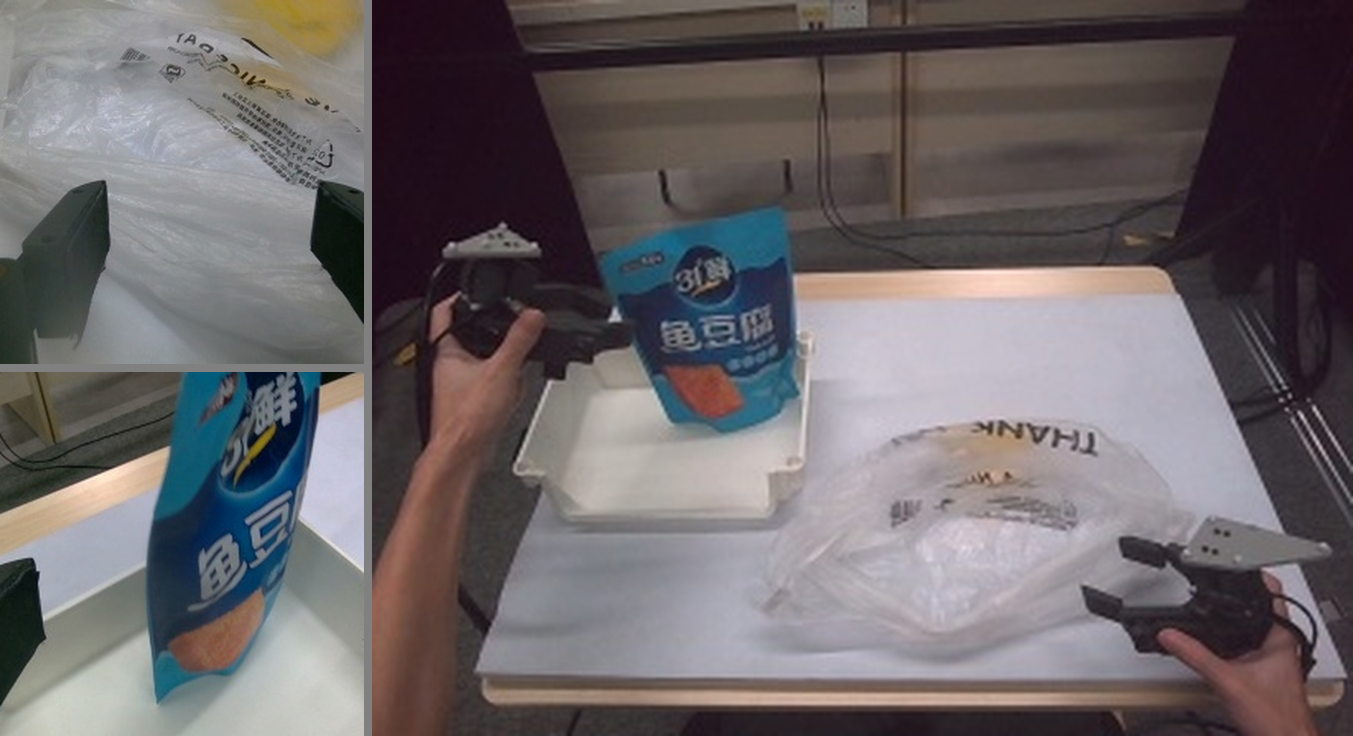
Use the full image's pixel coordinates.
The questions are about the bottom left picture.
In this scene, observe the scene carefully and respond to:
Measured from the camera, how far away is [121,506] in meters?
0.413

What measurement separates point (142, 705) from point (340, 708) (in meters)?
0.157

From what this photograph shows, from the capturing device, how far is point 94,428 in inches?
61.63

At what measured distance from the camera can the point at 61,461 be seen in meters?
1.432

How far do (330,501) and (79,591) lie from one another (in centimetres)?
30.8

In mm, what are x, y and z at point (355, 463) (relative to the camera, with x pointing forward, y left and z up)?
(480, -229, 120)

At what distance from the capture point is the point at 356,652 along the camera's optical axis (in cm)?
31.0

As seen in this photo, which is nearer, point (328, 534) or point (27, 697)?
point (27, 697)

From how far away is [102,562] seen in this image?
365mm

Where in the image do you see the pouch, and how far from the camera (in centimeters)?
(231, 532), 18.4 centimeters

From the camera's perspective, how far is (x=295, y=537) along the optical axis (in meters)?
0.314

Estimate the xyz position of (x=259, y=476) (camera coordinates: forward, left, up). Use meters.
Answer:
(0.185, -0.040, 0.040)

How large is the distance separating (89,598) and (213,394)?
164 mm

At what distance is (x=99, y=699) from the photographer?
0.282 m

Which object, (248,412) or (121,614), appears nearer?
(248,412)

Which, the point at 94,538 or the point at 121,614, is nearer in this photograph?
the point at 121,614

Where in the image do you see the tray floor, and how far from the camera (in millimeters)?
(313, 688), 297 millimeters

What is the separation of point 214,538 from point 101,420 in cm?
159.8

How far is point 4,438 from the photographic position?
1502 millimetres
